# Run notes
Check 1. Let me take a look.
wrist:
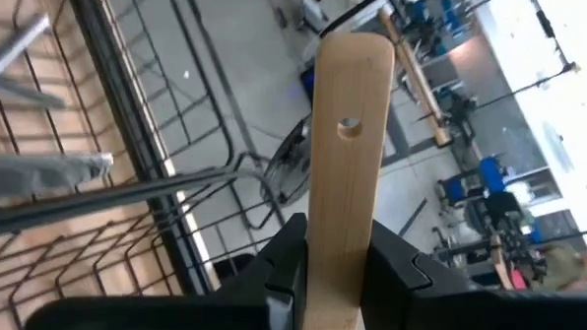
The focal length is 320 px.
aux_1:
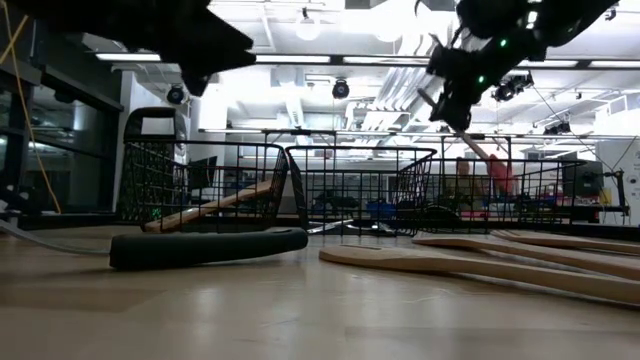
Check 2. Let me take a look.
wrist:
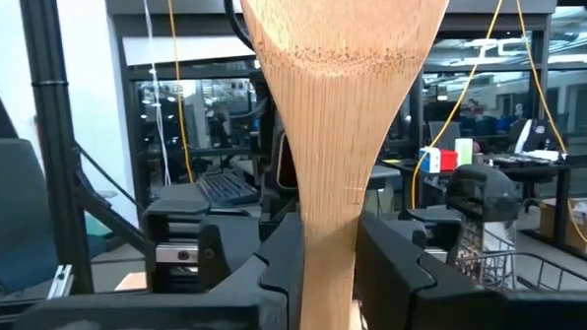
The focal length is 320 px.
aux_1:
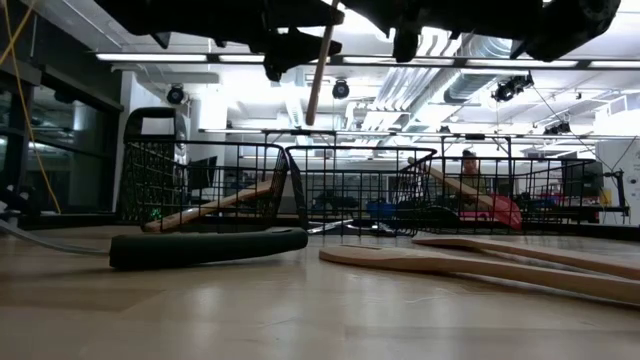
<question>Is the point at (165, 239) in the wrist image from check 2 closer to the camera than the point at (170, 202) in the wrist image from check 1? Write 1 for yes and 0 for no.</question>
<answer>1</answer>
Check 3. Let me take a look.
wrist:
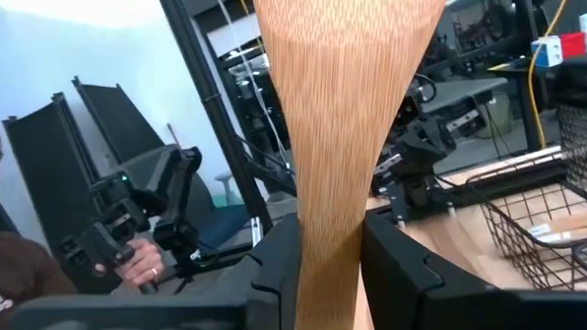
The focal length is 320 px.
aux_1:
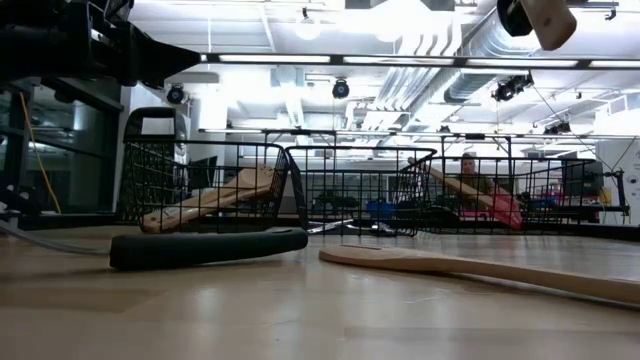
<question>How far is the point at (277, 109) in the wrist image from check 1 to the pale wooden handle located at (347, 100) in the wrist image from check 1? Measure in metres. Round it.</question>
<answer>about 2.4 meters</answer>
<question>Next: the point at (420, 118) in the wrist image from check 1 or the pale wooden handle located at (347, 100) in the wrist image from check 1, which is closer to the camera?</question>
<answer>the pale wooden handle located at (347, 100) in the wrist image from check 1</answer>
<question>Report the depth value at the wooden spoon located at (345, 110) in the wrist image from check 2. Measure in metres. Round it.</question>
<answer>about 0.1 meters</answer>
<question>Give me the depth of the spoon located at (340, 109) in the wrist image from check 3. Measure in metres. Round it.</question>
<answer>about 0.1 meters</answer>
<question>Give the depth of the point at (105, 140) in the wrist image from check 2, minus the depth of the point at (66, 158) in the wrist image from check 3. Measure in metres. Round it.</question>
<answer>0.5 meters</answer>
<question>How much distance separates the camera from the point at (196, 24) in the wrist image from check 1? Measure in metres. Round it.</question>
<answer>about 2.0 meters</answer>
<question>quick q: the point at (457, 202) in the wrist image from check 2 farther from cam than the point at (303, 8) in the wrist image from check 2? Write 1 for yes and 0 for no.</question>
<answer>1</answer>
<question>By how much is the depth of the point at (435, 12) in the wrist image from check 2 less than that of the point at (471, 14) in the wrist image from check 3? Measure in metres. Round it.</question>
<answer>3.3 meters</answer>
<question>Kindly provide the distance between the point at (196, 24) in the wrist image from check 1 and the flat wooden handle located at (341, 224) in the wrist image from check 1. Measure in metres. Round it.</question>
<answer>about 2.2 meters</answer>
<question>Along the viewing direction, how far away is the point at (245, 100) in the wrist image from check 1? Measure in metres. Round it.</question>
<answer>about 2.1 meters</answer>
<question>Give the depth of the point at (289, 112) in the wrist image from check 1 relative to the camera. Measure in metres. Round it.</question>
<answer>about 2.5 meters</answer>
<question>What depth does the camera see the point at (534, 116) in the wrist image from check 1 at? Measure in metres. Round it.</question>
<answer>about 3.3 meters</answer>
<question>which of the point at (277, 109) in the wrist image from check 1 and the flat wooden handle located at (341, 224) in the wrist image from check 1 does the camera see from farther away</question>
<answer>the point at (277, 109) in the wrist image from check 1</answer>
